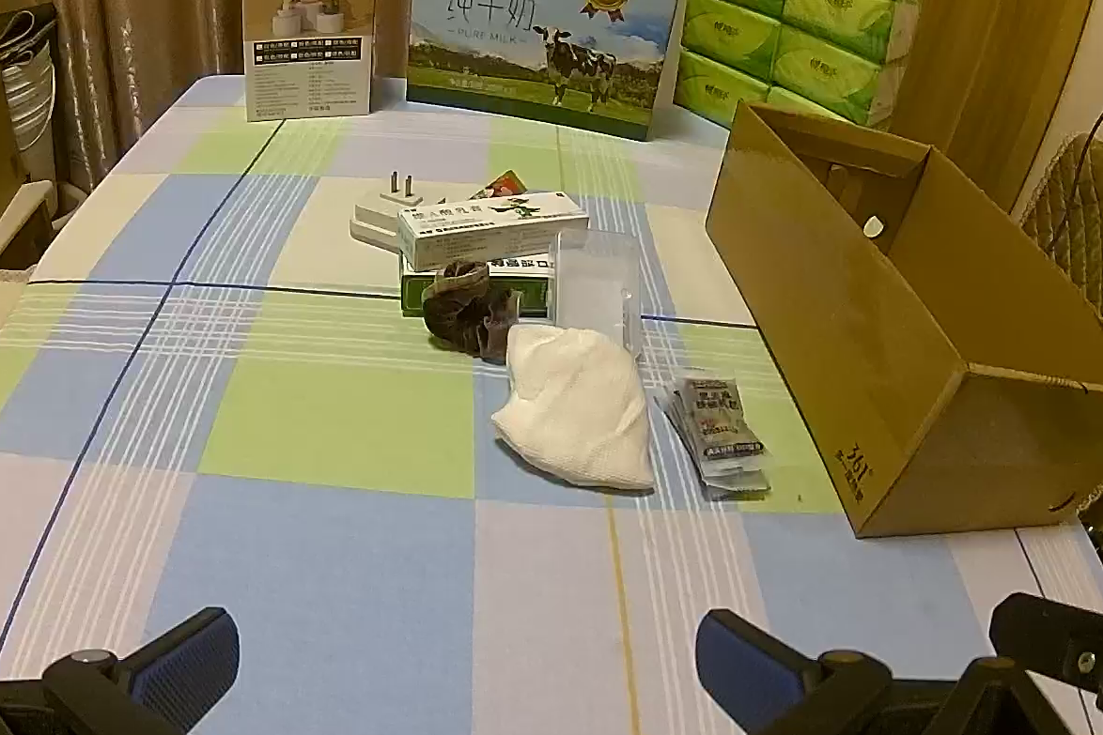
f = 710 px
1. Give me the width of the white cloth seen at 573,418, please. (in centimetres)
around 7.4 centimetres
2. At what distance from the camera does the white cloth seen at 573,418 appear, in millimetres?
around 361 millimetres
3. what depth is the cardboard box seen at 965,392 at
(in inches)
around 10.7 inches
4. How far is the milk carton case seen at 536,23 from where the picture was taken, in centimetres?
around 62.5 centimetres
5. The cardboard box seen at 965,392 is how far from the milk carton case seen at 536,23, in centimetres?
around 56.5 centimetres
